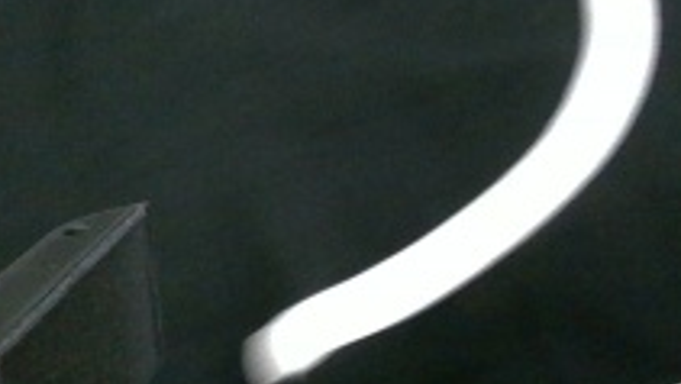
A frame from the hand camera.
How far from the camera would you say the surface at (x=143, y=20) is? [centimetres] 17.6 cm
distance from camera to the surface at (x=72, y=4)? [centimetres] 18.0 cm
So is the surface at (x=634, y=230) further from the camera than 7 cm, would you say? Yes
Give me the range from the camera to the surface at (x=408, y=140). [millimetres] 156 mm
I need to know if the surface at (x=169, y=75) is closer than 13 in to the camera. Yes
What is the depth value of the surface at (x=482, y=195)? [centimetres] 15.0 cm
